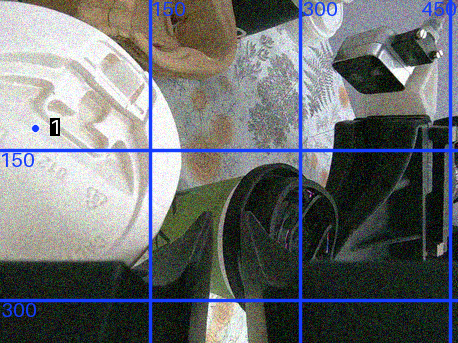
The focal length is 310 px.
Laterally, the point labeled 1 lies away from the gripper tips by 2.0 inches left.
